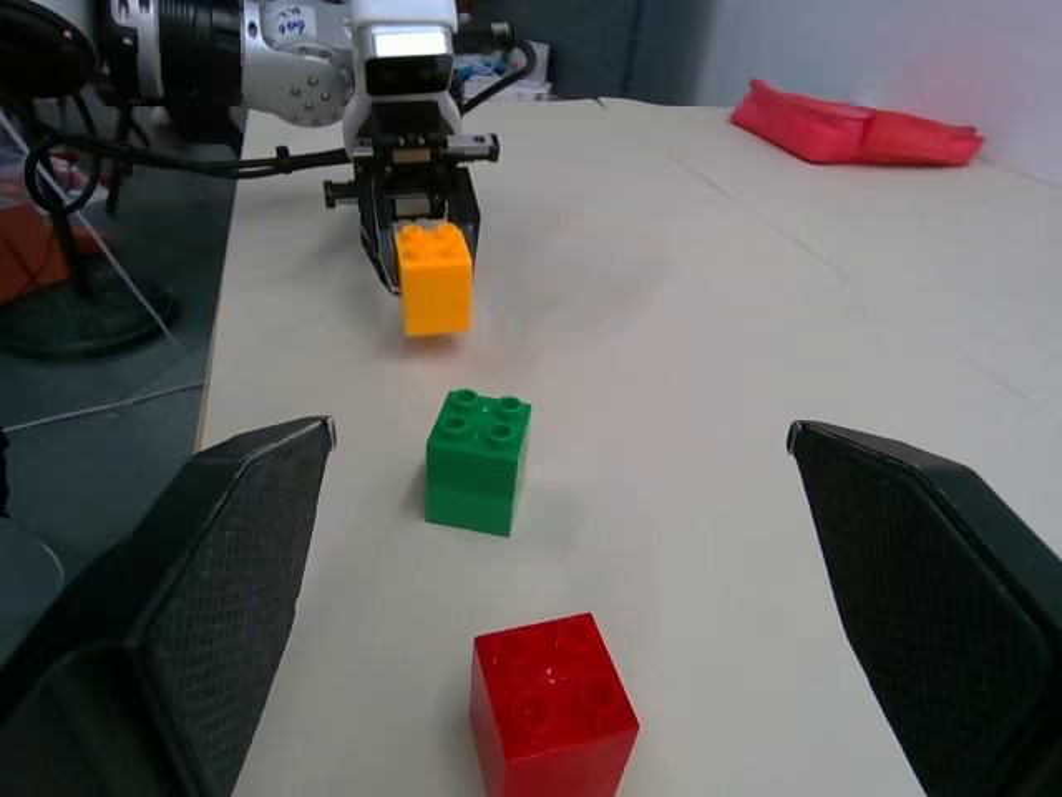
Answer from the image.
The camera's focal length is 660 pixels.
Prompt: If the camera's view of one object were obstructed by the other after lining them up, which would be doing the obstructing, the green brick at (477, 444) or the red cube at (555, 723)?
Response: the red cube

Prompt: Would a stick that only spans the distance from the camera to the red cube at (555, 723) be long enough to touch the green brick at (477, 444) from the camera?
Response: no

